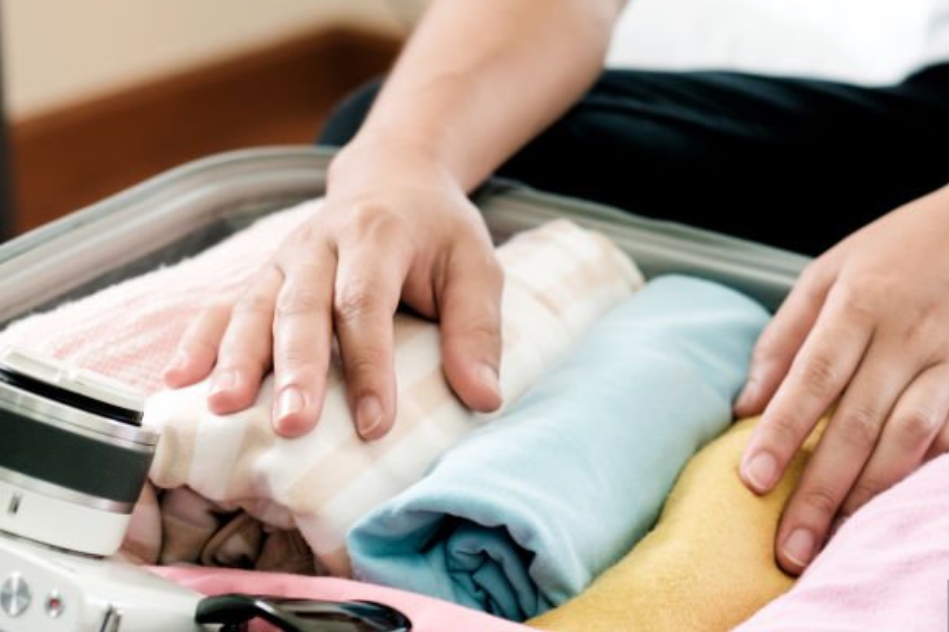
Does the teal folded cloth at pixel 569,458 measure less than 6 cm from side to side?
No
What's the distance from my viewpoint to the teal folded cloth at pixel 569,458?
Around 102.8 cm
